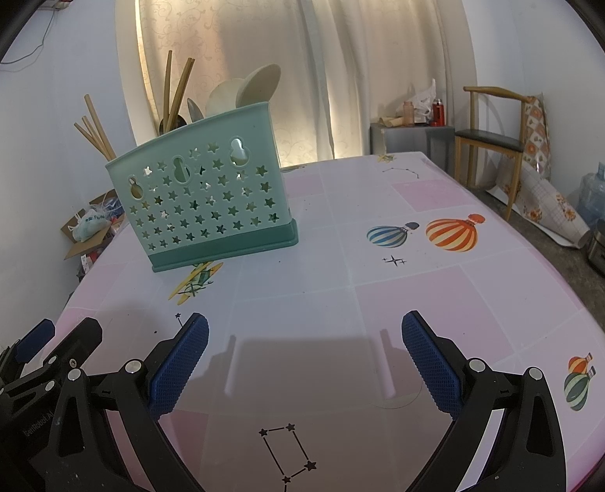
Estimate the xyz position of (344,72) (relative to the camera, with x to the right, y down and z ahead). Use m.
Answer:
(0.248, -1.051, 1.169)

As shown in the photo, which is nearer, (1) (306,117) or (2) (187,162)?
(2) (187,162)

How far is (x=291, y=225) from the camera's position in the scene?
24.3 centimetres

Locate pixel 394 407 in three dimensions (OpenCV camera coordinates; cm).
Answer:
(5.0, 8.9, 10.3)

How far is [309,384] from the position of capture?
12.6 centimetres

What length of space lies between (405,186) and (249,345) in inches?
11.81

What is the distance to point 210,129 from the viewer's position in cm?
18.0

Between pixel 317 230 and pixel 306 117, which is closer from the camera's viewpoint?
pixel 317 230

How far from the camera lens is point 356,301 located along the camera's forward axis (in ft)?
0.571

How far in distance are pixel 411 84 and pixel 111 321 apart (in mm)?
1811

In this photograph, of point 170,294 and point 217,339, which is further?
point 170,294

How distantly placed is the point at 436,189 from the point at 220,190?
0.291 metres

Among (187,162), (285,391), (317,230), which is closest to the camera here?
(285,391)

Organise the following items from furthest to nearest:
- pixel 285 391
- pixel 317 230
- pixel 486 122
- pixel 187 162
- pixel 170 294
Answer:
pixel 486 122
pixel 317 230
pixel 170 294
pixel 187 162
pixel 285 391

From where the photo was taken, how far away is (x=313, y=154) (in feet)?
4.807

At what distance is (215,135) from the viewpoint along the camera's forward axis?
183 mm

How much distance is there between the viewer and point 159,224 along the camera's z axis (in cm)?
22.5

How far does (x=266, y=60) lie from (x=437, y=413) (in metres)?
1.621

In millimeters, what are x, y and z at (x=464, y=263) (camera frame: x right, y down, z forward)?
(145, 15, 181)

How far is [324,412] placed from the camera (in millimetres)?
110

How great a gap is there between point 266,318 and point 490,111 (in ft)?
5.733

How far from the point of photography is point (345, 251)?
0.228m

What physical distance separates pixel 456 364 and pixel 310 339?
10.5cm
